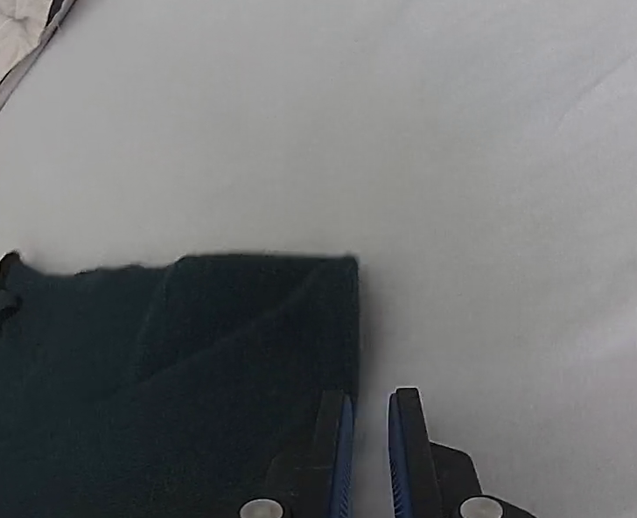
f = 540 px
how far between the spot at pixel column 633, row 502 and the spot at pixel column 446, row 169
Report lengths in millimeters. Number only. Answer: 112
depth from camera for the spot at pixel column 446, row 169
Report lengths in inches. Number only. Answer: 6.6
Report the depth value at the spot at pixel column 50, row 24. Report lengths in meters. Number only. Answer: 0.541
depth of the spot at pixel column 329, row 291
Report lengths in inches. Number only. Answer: 6.5
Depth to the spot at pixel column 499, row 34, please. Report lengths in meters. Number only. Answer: 0.179
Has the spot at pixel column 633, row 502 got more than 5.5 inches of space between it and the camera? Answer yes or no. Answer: no
